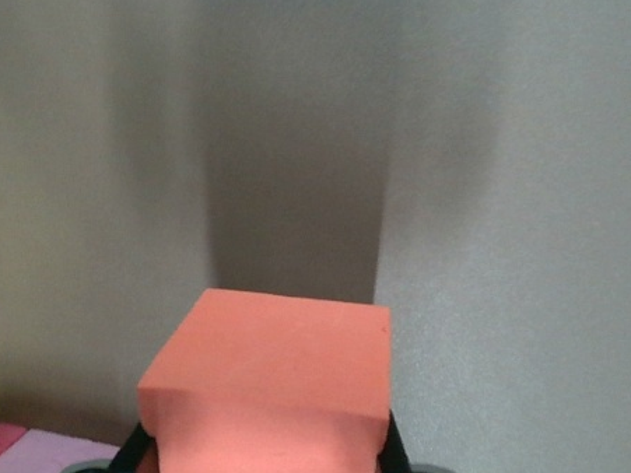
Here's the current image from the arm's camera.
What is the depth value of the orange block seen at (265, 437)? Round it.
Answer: 0.13 m.
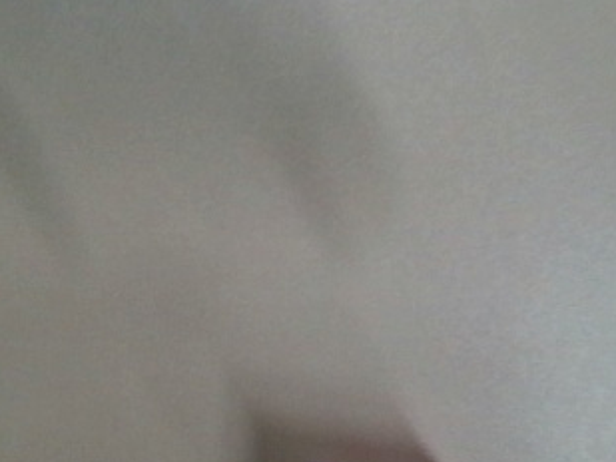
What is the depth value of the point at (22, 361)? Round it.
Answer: 0.29 m.
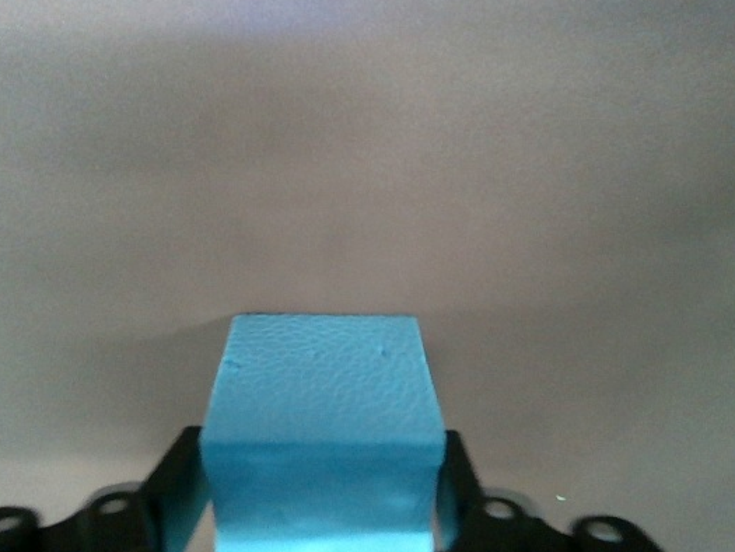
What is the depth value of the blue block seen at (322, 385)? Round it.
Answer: 0.14 m.
